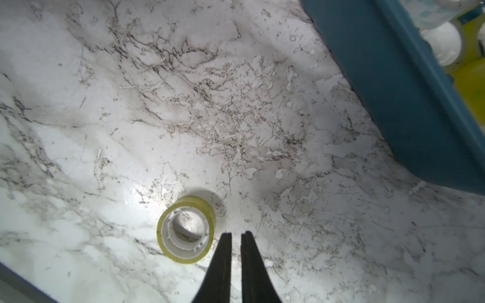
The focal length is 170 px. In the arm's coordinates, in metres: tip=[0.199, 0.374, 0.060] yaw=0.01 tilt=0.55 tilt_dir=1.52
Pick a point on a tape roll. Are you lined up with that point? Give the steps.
Tape roll: pixel (184, 243)
Spot straight below the gripper: (235, 217)
Gap right in the image ≈ -0.042 m
Gap up in the image ≈ -0.019 m
Image right, in the arm's axes = (cos(yaw), sin(yaw)) = (cos(0.01), sin(0.01)) = (1.000, 0.010)
Image up, in the arm's axes = (-sin(yaw), cos(yaw)) = (-0.010, 1.000)
Move = gap right × image right + gap up × image up = -0.042 × (1.000, 0.010) + (-0.019) × (-0.010, 1.000) = (-0.042, -0.019) m
Target = tip + move = (0.199, 0.374) + (-0.042, -0.019) = (0.157, 0.355) m
Distance to move = √((-0.042)² + (-0.019)²) = 0.046 m
Lined up (within 0.02 m)? 0.046 ≥ 0.02, so no
